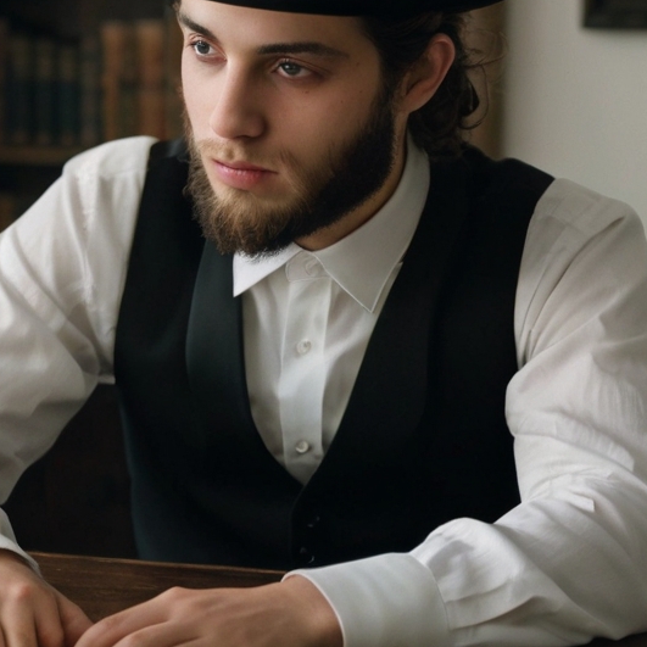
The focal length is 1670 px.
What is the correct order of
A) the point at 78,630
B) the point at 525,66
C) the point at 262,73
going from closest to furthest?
the point at 78,630 → the point at 262,73 → the point at 525,66

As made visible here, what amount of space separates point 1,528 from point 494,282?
630mm

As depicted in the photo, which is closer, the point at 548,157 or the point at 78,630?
the point at 78,630

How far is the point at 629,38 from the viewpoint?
3270mm

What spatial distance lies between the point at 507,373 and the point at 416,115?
388 millimetres

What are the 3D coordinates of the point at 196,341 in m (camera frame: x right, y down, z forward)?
(-0.15, 0.02, 1.94)

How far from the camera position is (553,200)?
6.41ft

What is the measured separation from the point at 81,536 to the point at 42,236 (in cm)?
121

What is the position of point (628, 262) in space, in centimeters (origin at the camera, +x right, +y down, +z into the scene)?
(34, -7, 190)

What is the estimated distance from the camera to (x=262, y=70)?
171cm

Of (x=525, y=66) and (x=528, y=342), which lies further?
(x=525, y=66)

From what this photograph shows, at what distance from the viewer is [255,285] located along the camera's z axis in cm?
197

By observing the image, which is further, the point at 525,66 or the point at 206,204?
the point at 525,66

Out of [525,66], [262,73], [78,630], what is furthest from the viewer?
[525,66]

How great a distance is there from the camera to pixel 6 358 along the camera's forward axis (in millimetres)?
1948

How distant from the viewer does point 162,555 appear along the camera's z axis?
2.09 meters

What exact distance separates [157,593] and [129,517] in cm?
156

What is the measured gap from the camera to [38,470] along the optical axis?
3.13 m

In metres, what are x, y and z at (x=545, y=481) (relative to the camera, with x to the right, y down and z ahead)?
(0.22, 0.16, 1.69)

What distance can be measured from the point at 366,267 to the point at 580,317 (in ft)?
0.87

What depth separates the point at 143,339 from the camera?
6.49ft

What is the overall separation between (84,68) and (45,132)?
159mm

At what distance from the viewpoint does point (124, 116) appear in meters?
3.45
